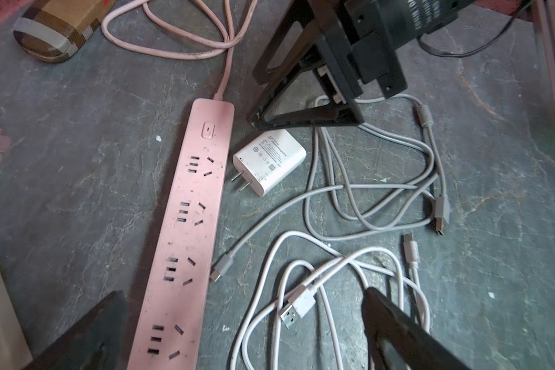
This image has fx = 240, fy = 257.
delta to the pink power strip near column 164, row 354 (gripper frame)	5.4 cm to the left, 9.3 cm down, 2.9 cm forward
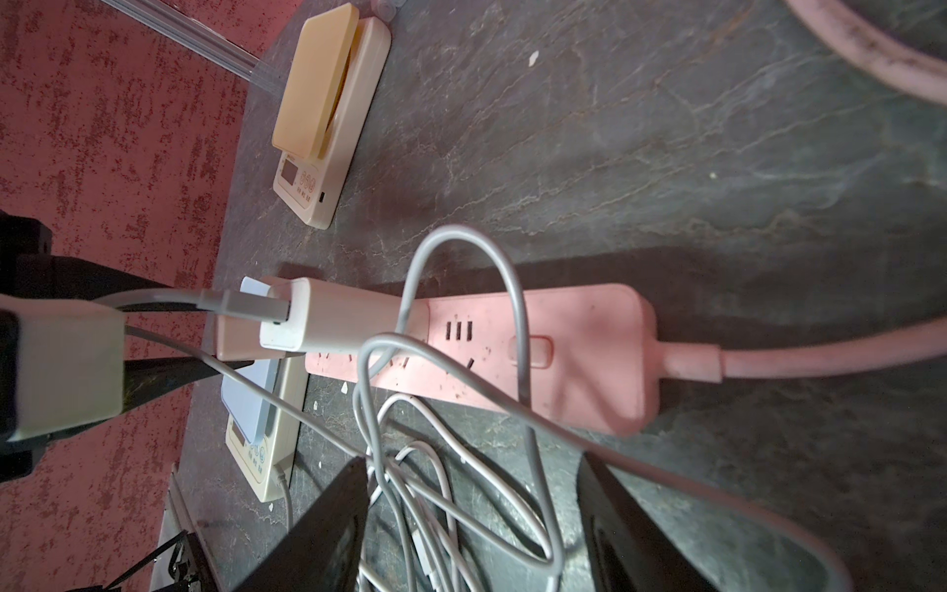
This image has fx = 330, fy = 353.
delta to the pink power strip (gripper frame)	4.0 cm to the right, 2.6 cm up, 2.8 cm forward
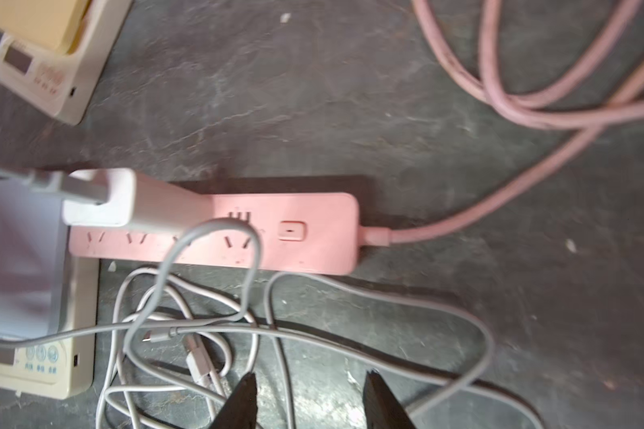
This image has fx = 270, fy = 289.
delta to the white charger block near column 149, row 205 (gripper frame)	7.7 cm to the left, 4.2 cm up, 6.0 cm forward
